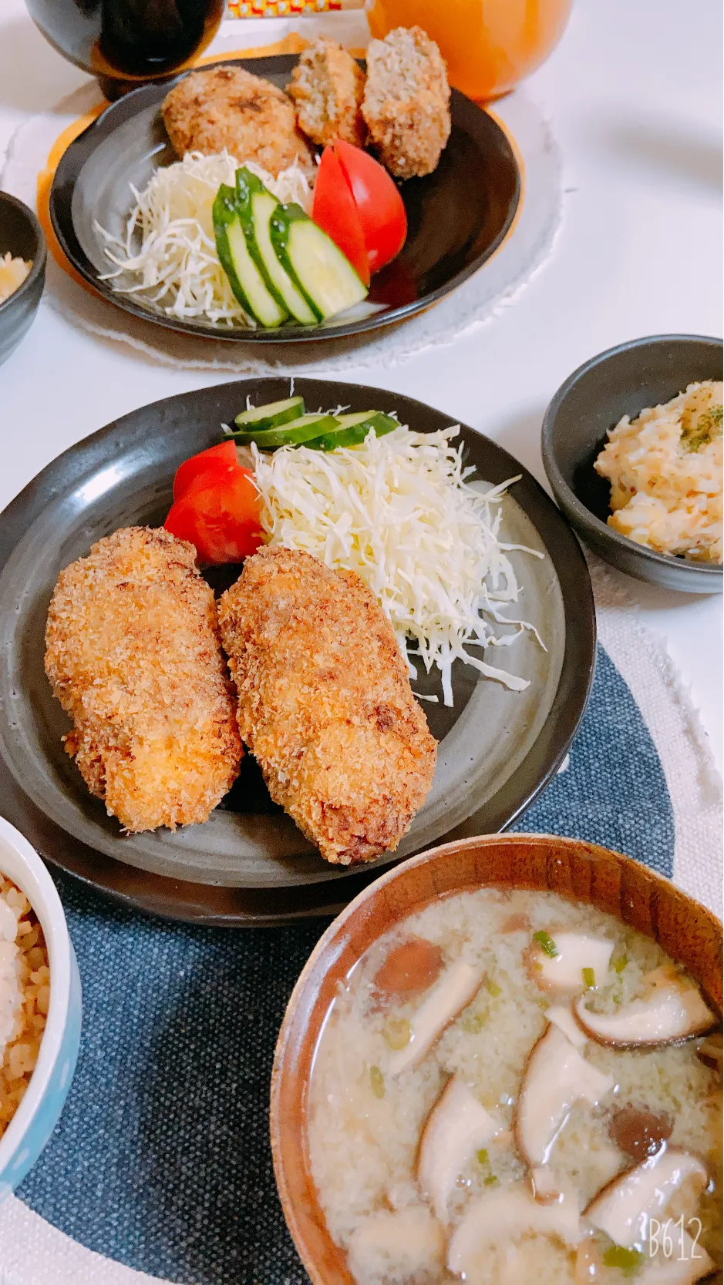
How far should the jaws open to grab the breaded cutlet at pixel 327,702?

The real-world width of the breaded cutlet at pixel 327,702 is close to 5.5 centimetres.

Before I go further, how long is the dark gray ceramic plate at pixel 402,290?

End to end, the dark gray ceramic plate at pixel 402,290 spans about 20.9 centimetres.

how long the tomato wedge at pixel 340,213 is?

The maximum extent of the tomato wedge at pixel 340,213 is roughly 6.0 centimetres.

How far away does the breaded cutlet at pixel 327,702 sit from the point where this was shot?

The breaded cutlet at pixel 327,702 sits 35.9 centimetres from the camera.

